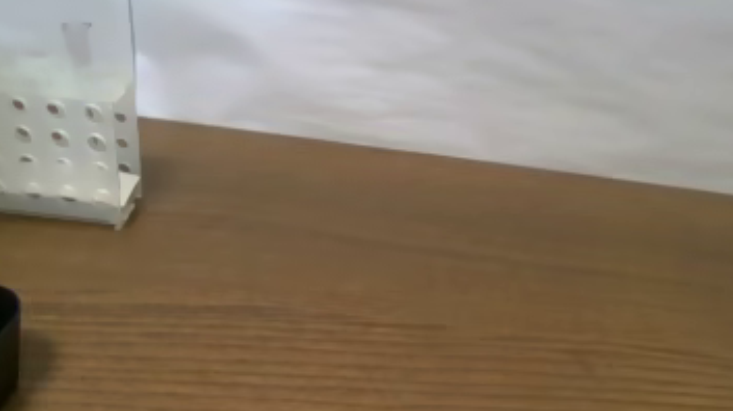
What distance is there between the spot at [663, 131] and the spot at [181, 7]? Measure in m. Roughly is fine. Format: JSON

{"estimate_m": 0.44}

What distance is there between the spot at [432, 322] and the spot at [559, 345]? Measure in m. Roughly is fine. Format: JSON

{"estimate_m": 0.08}

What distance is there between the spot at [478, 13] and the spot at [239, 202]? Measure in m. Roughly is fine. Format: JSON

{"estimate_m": 0.26}

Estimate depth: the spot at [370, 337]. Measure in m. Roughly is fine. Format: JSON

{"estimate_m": 0.39}

